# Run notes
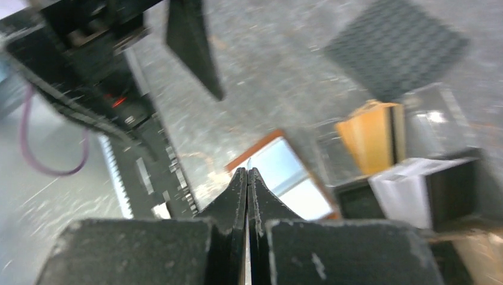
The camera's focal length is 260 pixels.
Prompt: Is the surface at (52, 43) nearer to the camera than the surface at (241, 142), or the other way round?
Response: the surface at (52, 43)

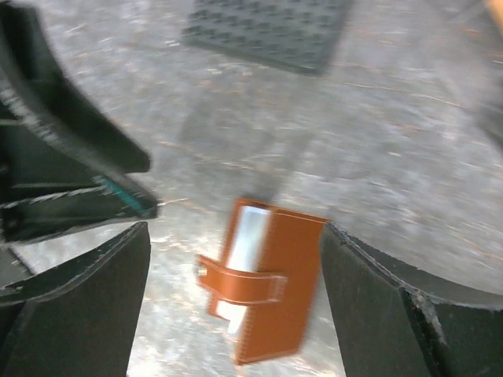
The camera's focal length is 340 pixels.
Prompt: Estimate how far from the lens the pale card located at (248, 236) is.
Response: approx. 28.7 cm

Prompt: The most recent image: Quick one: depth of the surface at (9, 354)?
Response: approx. 5.6 cm

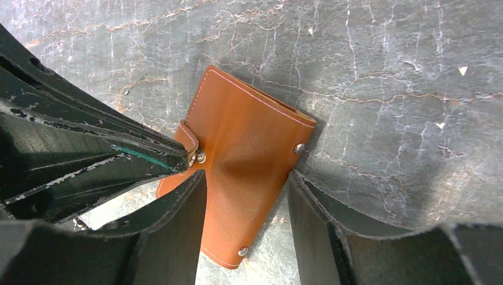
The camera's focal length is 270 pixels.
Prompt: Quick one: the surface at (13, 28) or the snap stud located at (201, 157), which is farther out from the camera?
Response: the surface at (13, 28)

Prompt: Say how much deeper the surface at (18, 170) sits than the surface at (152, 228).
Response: approx. 4.2 cm

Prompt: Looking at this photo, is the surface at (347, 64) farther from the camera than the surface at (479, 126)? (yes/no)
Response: yes

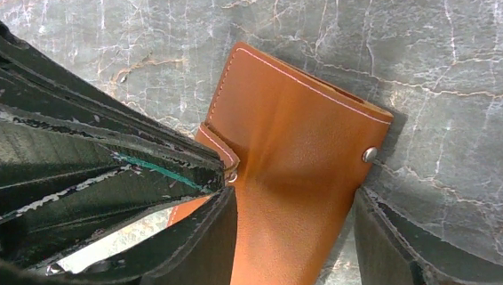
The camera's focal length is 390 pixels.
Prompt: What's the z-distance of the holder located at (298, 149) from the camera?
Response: approx. 14.8 cm

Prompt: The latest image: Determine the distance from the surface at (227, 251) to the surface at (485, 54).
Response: approx. 10.7 cm

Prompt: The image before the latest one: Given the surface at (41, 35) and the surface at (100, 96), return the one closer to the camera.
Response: the surface at (100, 96)

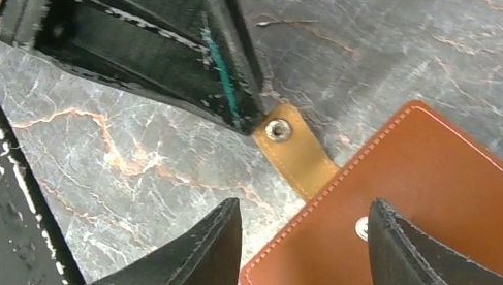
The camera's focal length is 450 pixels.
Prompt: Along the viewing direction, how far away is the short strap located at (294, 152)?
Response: approx. 18.6 cm

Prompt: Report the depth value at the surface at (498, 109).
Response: approx. 17.7 cm

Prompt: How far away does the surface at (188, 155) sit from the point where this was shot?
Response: approx. 22.9 cm

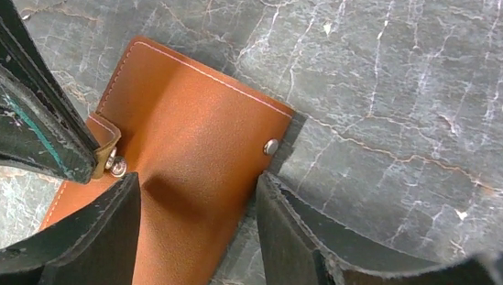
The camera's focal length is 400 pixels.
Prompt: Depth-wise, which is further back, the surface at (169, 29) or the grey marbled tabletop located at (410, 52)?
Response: the surface at (169, 29)

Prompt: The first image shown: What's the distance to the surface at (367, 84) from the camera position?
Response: approx. 37.4 cm

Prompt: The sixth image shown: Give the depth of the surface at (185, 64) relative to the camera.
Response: approx. 15.7 cm

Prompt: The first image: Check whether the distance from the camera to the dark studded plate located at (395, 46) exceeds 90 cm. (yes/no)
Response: no

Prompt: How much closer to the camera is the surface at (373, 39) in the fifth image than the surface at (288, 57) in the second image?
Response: 7.5 cm

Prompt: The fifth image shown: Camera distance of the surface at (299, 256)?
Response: approx. 17.4 cm

